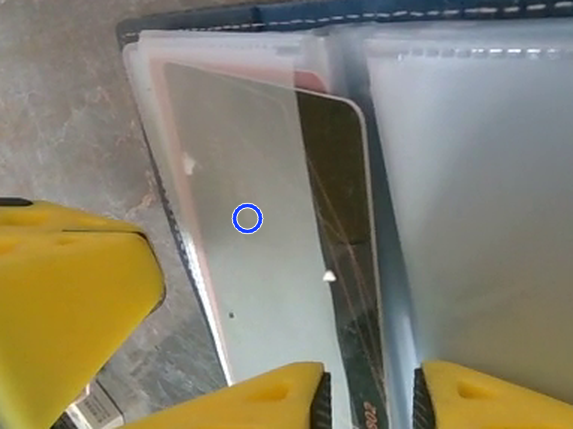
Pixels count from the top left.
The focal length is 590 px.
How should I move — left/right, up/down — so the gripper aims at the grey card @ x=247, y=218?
Just 25 mm to the left and 12 mm up.

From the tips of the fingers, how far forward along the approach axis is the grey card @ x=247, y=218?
The grey card @ x=247, y=218: 33 mm.

